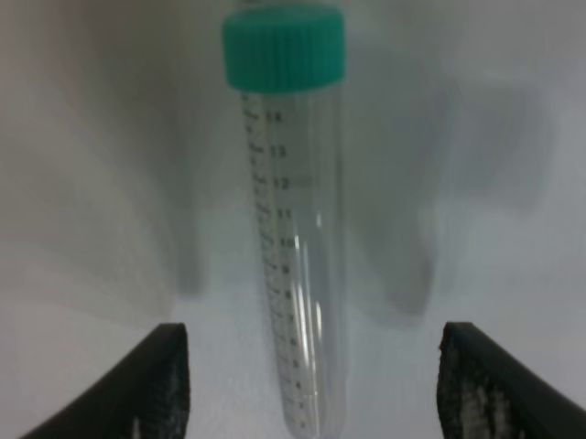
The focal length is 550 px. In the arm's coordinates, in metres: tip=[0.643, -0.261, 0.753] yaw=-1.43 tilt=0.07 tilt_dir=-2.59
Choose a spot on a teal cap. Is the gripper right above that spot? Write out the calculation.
Teal cap: pixel (286, 48)
Going straight down, the gripper lands at: (308, 317)
Error right in the image ≈ -0.005 m
Error up in the image ≈ 0.064 m
Image right, in the arm's axes = (cos(yaw), sin(yaw)) = (cos(-1.43), sin(-1.43)) = (0.140, -0.990)
Image up, in the arm's axes = (-sin(yaw), cos(yaw)) = (0.990, 0.140)
Move = error right × image right + error up × image up = -0.005 × (0.140, -0.990) + 0.064 × (0.990, 0.140) = (0.063, 0.014) m
Goal = tip + move = (0.643, -0.261) + (0.063, 0.014) = (0.706, -0.247) m
Distance to move = √(0.063² + 0.014²) = 0.065 m
Lined up (within 0.02 m)? 0.065 ≥ 0.02, so no
